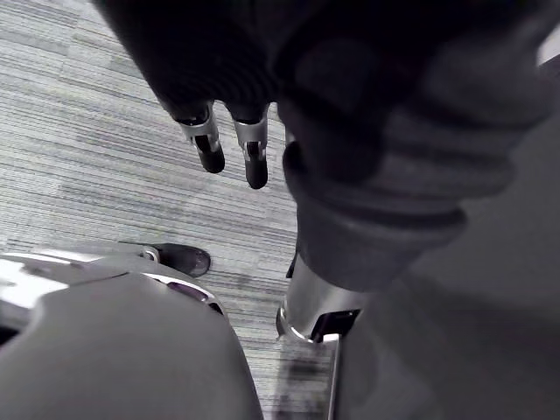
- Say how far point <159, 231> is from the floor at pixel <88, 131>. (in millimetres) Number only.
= 235
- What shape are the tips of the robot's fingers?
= Rounded
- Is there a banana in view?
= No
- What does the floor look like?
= Grey with a streaky, striped pattern
